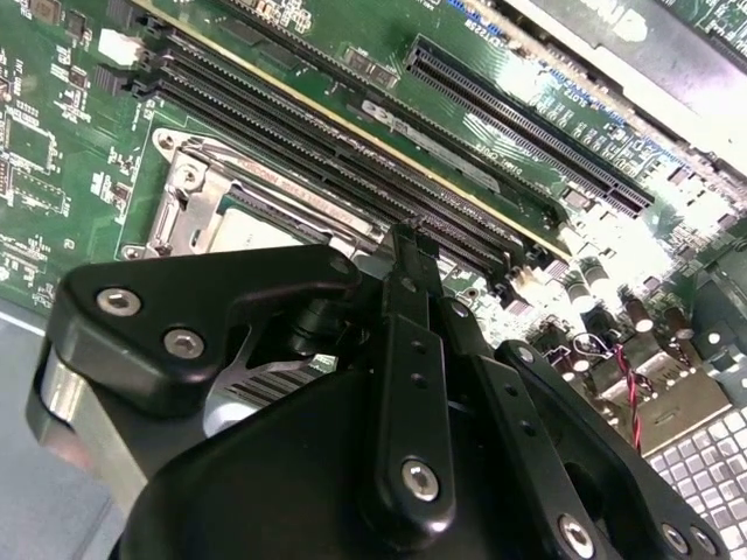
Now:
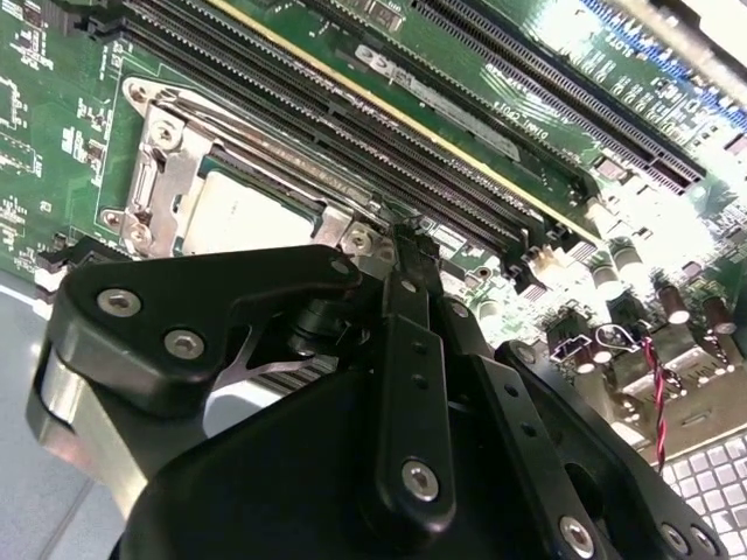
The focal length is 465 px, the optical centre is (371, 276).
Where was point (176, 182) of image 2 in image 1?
[196, 219]
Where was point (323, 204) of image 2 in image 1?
[329, 235]
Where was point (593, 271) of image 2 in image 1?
[568, 288]
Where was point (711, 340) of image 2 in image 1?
[674, 346]
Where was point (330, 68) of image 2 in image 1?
[344, 119]
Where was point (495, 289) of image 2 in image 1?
[483, 308]
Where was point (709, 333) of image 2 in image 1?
[672, 340]
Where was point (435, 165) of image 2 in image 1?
[428, 198]
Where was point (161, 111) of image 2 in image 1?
[186, 156]
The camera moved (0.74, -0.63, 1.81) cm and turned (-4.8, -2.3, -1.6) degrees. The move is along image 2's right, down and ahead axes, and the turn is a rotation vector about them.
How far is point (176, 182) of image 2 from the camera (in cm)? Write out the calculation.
Same point in image 1: (196, 219)
Lens distortion: small
Without the rotation = (196, 219) rotated by (4.8, 2.3, 1.6) degrees = (217, 175)
Parallax in x = 217 − 176 = 41 px
Pixels from centre = 217 − 371 = -154 px
Depth = (focal length × move right − pixels from centre × move ahead) ÷ parallax = (465 × 0.74 − (-154) × 1.81) ÷ 41 = (344.1 − (-278.74)) ÷ 41 = 622.84 ÷ 41 = 15.2 cm
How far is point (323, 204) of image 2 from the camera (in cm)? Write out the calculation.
Same point in image 1: (329, 235)
Lens distortion: small
Without the rotation = (329, 235) rotated by (4.8, 2.3, 1.6) degrees = (349, 195)
Parallax in x = 349 − 323 = 26 px
Pixels from centre = 349 − 371 = -22 px
Depth = (focal length × move right − pixels from centre × move ahead) ÷ parallax = (465 × 0.74 − (-22) × 1.81) ÷ 26 = (344.1 − (-39.82)) ÷ 26 = 383.92 ÷ 26 = 14.8 cm
